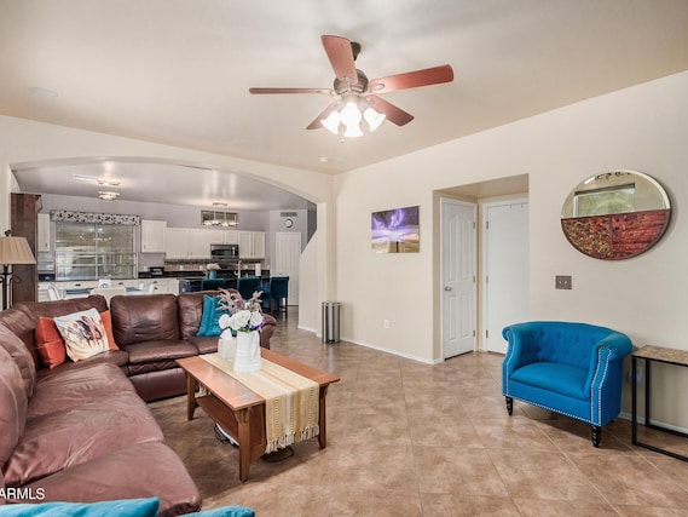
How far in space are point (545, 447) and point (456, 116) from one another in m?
2.82

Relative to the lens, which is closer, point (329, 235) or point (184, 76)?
point (184, 76)

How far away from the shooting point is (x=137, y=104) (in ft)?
10.3

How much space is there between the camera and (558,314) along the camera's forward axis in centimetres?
331

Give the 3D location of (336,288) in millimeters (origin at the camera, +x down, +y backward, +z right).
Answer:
(491, -5833, -115)

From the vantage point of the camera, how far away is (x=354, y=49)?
88.2 inches

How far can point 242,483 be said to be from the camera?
2.09 metres

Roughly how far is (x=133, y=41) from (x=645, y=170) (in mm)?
3761

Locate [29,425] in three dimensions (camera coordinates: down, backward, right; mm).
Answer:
(834, -1812, -1569)

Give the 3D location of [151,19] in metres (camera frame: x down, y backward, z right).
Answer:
(-1.34, -2.03, -1.08)

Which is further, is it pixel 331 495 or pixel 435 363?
pixel 435 363

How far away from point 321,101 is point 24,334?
300 cm

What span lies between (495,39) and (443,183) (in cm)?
213

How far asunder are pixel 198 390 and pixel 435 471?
6.51 feet

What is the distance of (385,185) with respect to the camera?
5.02m

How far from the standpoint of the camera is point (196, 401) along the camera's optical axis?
280 cm

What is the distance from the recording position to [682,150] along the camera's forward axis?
8.66ft

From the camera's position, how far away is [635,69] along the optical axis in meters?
2.58

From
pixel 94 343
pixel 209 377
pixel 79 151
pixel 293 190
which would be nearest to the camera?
pixel 209 377

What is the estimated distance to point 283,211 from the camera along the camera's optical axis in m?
9.66

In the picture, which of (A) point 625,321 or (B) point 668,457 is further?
(A) point 625,321

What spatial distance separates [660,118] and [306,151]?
3401 mm

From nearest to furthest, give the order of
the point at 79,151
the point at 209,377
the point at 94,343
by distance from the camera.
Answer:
the point at 209,377 < the point at 94,343 < the point at 79,151
